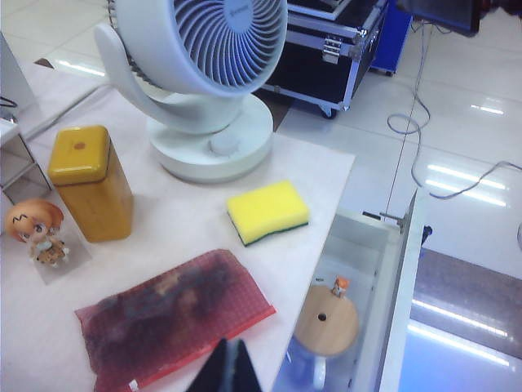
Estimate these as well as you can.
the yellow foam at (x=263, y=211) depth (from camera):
51.5 cm
